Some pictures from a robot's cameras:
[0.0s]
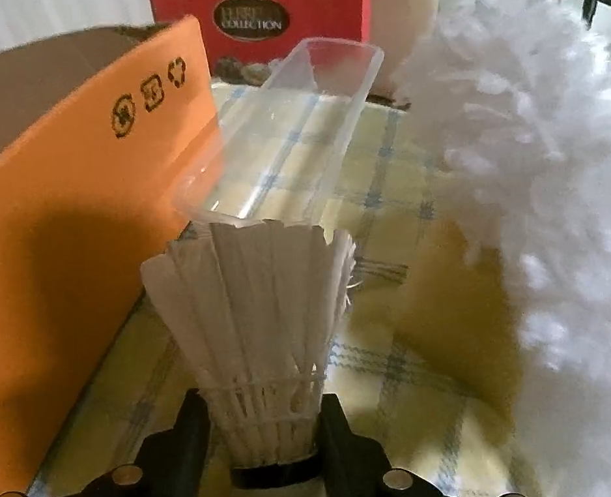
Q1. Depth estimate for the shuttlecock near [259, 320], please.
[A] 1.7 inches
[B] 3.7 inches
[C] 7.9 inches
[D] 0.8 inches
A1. [B]

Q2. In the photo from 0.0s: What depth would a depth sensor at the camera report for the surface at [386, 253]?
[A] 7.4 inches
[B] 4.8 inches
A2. [A]

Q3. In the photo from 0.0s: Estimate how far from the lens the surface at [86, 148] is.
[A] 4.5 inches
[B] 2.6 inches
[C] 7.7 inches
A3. [A]

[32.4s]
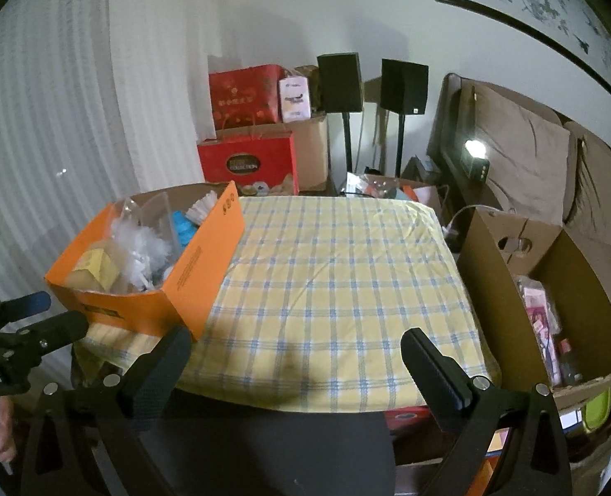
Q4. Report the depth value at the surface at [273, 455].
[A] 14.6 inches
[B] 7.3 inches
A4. [B]

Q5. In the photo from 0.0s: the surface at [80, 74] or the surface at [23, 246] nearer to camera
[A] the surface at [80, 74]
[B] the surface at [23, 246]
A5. [B]

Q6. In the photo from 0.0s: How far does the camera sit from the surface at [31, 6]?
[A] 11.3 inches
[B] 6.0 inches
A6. [A]

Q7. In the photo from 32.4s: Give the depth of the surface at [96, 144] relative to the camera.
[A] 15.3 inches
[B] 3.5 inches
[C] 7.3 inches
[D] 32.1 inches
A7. [A]

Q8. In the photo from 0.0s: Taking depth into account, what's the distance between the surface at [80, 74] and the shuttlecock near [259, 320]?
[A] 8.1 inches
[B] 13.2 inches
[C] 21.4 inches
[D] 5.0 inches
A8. [A]

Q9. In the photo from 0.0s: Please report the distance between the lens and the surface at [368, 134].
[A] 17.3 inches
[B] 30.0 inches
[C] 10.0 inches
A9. [C]

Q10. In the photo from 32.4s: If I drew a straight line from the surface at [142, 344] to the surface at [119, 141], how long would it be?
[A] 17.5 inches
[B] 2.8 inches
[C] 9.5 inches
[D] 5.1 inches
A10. [A]

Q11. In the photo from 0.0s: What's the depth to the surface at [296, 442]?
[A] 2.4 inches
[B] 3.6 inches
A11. [B]

